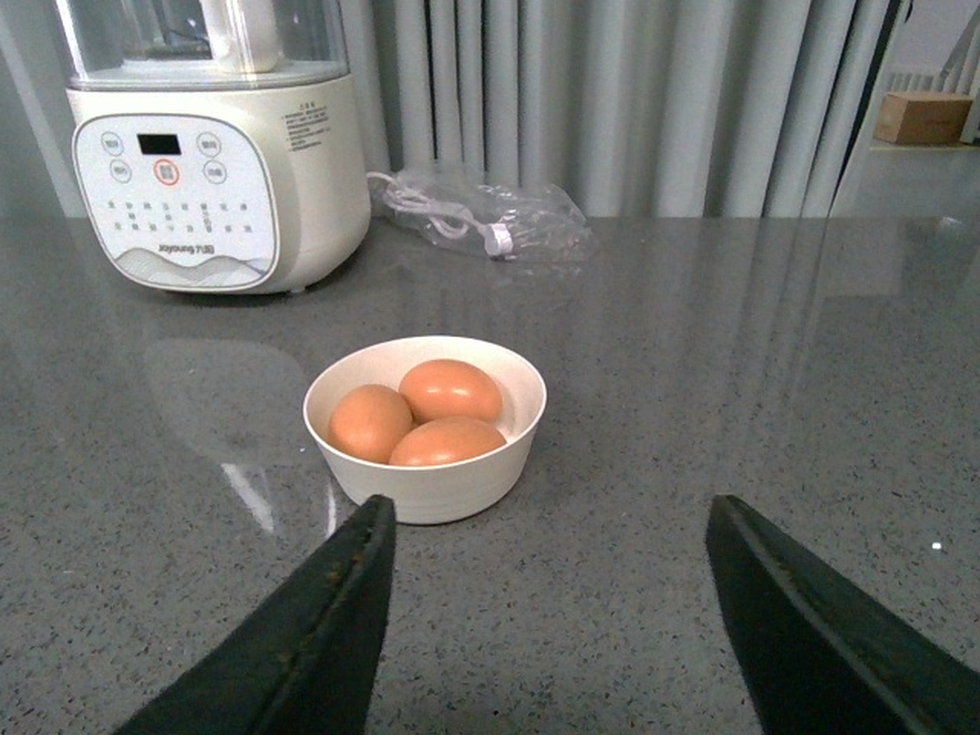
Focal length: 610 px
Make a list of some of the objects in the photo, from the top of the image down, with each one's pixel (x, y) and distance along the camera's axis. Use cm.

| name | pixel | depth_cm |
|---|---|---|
| grey curtain | [631, 107] | 67.2 |
| white kitchen appliance | [218, 143] | 41.8 |
| cable in plastic bag | [446, 204] | 63.7 |
| brown egg | [434, 389] | 31.5 |
| brown egg | [369, 421] | 28.9 |
| brown egg | [438, 441] | 26.9 |
| white bowl | [447, 493] | 26.4 |

